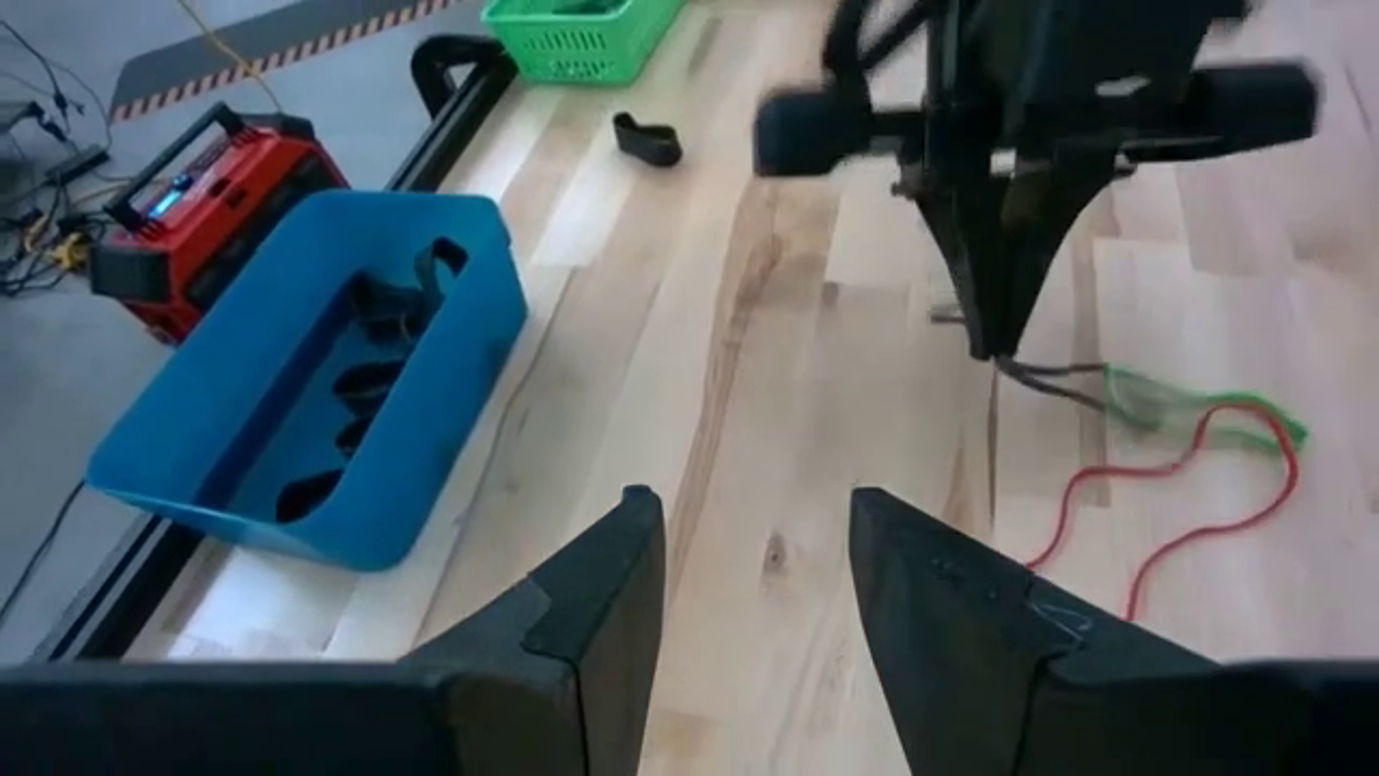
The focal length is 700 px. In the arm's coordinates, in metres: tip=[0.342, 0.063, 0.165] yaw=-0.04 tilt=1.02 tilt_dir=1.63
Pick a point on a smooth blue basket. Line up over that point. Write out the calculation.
Smooth blue basket: at (223, 434)
Spot straight below the gripper: (804, 749)
Error right in the picture ≈ -0.272 m
Error up in the picture ≈ 0.143 m
Picture right, in the arm's axes = (cos(yaw), sin(yaw)) = (cos(-0.04), sin(-0.04)) = (0.999, -0.040)
Picture up, in the arm's axes = (-sin(yaw), cos(yaw)) = (0.040, 0.999)
Move = error right × picture right + error up × picture up = -0.272 × (0.999, -0.040) + 0.143 × (0.040, 0.999) = (-0.266, 0.154) m
Goal = tip + move = (0.342, 0.063) + (-0.266, 0.154) = (0.076, 0.217) m
Length of the move = √((-0.266)² + 0.154²) = 0.307 m
Lined up to begin with (within 0.02 m)? 0.307 ≥ 0.02, so no
